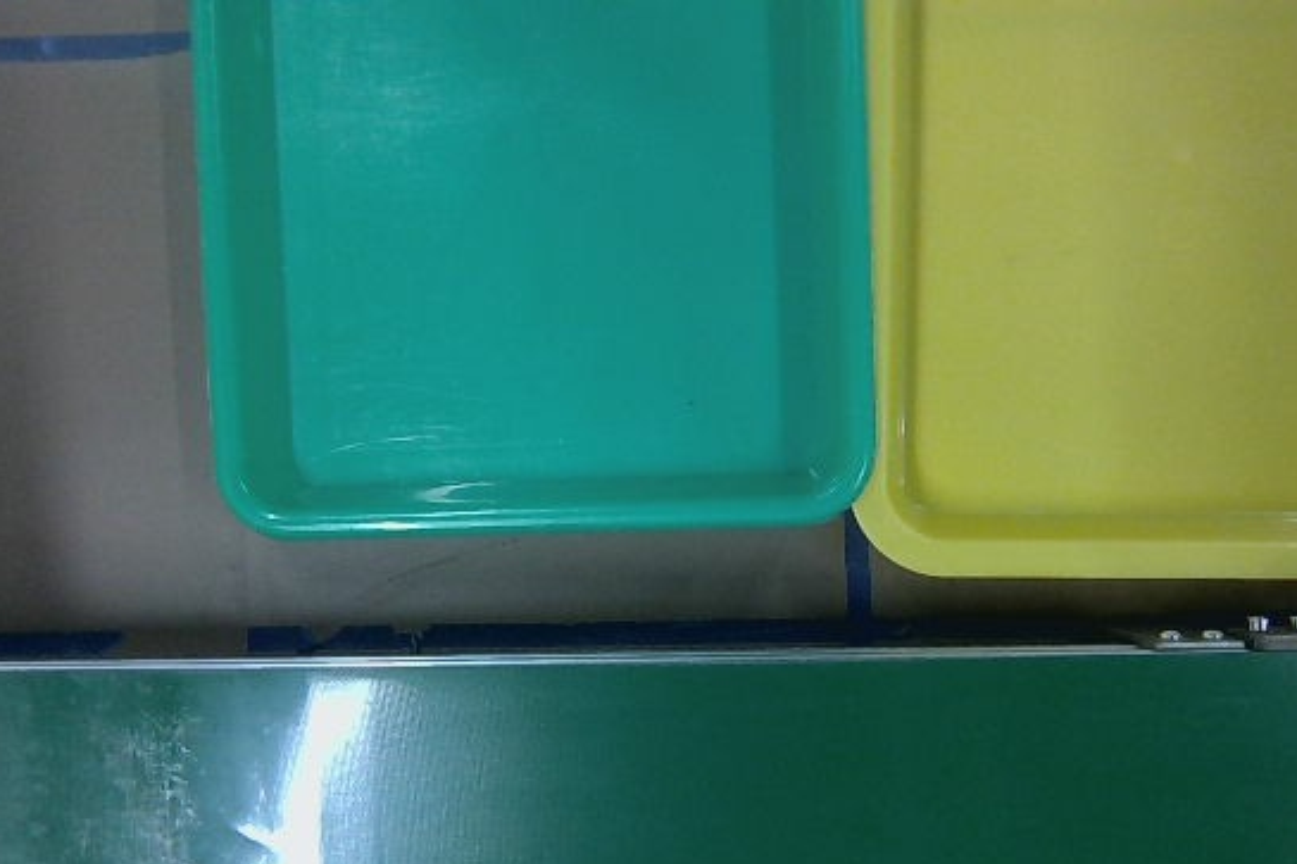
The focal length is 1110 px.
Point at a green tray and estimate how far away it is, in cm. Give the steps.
Pixel: (541, 251)
Edge pixels: (206, 269), (870, 254)
Size in pixels = sqrt((870 - 206)^2 + (269 - 254)^2) = 664 px
True size: about 24.7 cm
Depth = focal length * true size / size in pixels = 1110 * 24.7 / 664 = 41.3 cm
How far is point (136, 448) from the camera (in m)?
0.44
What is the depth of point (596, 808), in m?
0.38
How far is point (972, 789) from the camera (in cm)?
38.0
